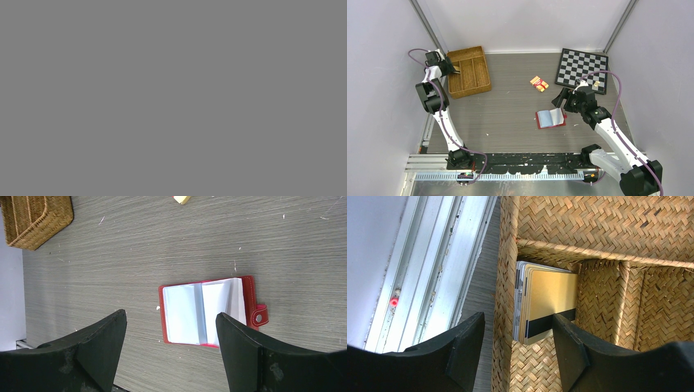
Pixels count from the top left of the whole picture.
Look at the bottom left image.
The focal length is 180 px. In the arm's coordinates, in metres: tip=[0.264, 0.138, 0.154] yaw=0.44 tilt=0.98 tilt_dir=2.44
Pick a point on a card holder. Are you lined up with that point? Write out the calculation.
Card holder: pixel (204, 312)
Where the gripper would land if it went straight down: (216, 305)
Gap right in the image ~ -0.023 m
Gap up in the image ~ -0.013 m
Image right, in the arm's axes = (cos(yaw), sin(yaw)) = (cos(0.44), sin(0.44)) = (0.905, 0.426)
Image up, in the arm's axes = (-sin(yaw), cos(yaw)) = (-0.426, 0.905)
Move = gap right * image right + gap up * image up = -0.023 * (0.905, 0.426) + (-0.013) * (-0.426, 0.905) = (-0.015, -0.022) m
New position = tip + move = (0.264, 0.138) + (-0.015, -0.022) = (0.249, 0.116) m
Length of the move = sqrt((-0.015)**2 + (-0.022)**2) = 0.027 m
Lined up (within 0.02 m)? 0.027 >= 0.02, so no
